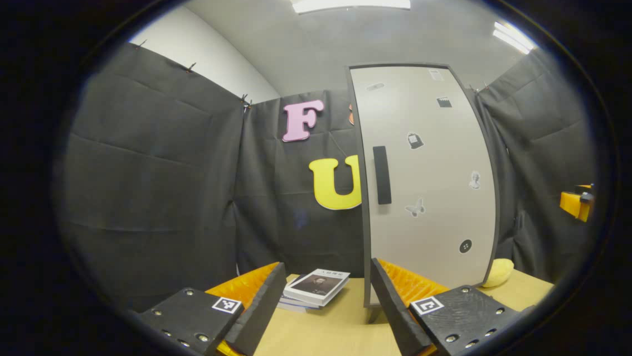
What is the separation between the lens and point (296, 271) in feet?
3.261

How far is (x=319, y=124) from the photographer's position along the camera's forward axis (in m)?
1.184

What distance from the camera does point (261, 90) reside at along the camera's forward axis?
229.6 cm

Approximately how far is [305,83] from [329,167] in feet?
7.795

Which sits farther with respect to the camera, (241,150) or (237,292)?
(241,150)

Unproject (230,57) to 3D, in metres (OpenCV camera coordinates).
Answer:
(-1.150, -1.762, 1.610)

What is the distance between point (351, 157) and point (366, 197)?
65.0cm

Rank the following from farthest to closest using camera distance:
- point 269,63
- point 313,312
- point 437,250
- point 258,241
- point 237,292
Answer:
point 269,63, point 258,241, point 313,312, point 437,250, point 237,292

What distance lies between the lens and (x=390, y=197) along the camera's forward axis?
1.215ft

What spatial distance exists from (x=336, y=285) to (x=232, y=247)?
2.441 feet

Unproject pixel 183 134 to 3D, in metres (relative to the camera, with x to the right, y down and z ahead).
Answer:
(-0.785, -0.290, 0.809)

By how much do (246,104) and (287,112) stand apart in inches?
18.23

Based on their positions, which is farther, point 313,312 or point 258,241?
point 258,241

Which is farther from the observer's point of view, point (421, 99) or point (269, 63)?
point (269, 63)

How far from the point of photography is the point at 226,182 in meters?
1.082

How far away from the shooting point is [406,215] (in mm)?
375

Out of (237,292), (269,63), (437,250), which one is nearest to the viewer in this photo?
(237,292)

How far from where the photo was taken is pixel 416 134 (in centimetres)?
39.8

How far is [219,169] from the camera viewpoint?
1.049 metres

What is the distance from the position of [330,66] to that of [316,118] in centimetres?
174.6

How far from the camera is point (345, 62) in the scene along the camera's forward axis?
6.845 feet

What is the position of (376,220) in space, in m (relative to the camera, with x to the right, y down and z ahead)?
(0.146, 0.116, 0.404)

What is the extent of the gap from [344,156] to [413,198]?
0.724 m
